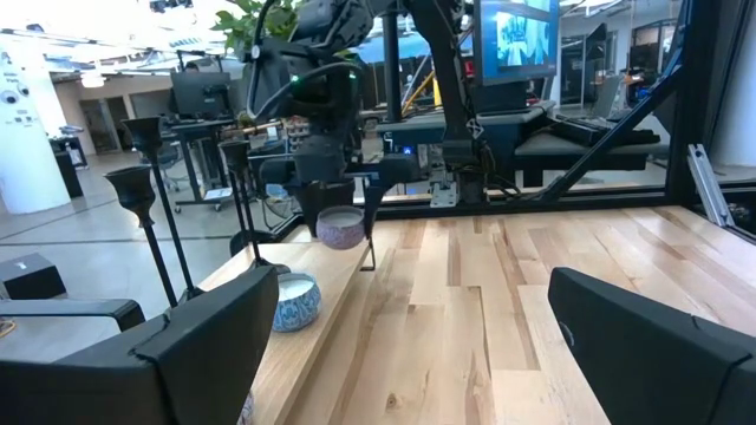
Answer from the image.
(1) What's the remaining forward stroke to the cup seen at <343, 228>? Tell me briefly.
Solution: About 0.323 m, forward only.
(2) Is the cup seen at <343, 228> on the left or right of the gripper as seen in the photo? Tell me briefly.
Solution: Looks like left.
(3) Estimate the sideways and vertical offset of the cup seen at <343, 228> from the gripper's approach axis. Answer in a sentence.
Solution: Move 0.056 m left and 0.113 m down.
